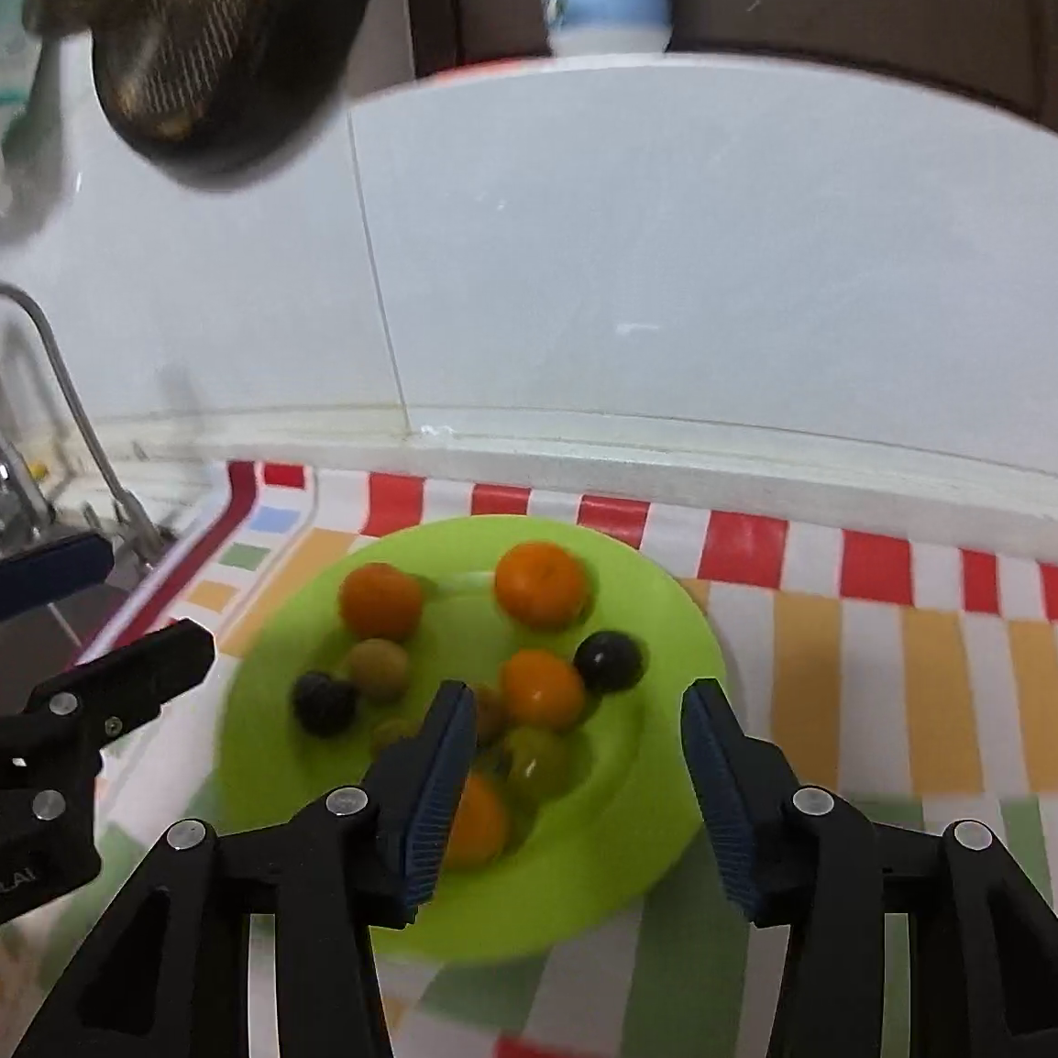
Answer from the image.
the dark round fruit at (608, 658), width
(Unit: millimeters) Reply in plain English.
The dark round fruit at (608, 658) has a width of 27 millimeters.

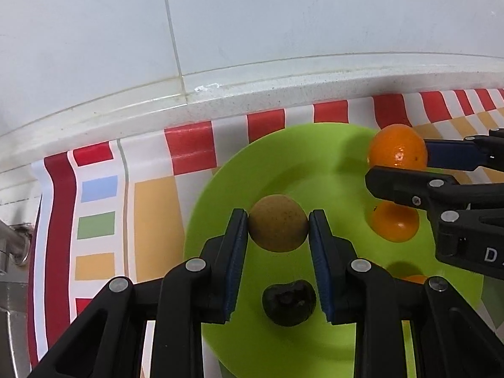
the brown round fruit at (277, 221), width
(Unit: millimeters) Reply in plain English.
The brown round fruit at (277, 221) has a width of 27 millimeters.

